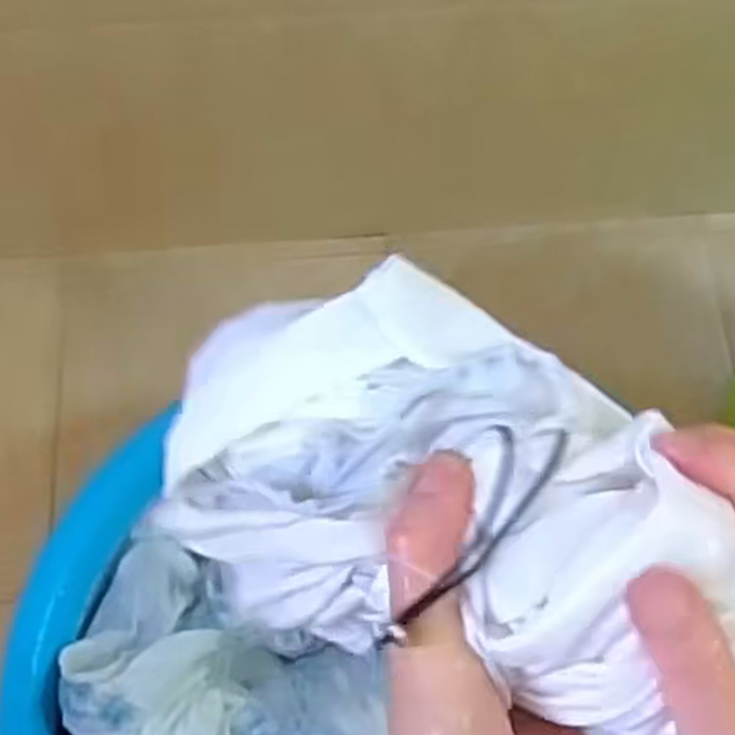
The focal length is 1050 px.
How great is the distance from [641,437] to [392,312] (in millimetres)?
89

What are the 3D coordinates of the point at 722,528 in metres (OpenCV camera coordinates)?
(0.099, 0.045, 0.285)

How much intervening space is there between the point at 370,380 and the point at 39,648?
0.43 meters

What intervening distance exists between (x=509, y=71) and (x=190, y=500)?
0.56m

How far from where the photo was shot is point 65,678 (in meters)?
0.66

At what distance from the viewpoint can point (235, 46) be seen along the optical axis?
0.80 metres

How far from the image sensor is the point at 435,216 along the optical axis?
933 millimetres

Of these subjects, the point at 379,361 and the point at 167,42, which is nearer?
the point at 379,361

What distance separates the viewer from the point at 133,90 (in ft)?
2.73

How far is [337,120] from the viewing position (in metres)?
0.86

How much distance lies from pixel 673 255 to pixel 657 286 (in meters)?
0.03

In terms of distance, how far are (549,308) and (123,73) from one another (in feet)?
1.38

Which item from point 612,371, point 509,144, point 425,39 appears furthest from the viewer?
point 612,371

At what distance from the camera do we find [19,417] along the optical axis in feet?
2.98

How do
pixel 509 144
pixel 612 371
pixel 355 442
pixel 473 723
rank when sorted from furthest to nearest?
pixel 612 371 > pixel 509 144 > pixel 355 442 > pixel 473 723

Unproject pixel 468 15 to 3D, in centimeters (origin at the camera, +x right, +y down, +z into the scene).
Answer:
(7.4, -25.4, 76.3)

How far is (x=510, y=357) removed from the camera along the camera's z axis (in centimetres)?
31.4

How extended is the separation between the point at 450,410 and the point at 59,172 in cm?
63.6

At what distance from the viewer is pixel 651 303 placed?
3.090 ft

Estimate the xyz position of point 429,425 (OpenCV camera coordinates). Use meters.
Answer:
(0.020, 0.018, 0.325)

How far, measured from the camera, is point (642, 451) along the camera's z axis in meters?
0.30

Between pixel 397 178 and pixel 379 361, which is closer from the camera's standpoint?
pixel 379 361
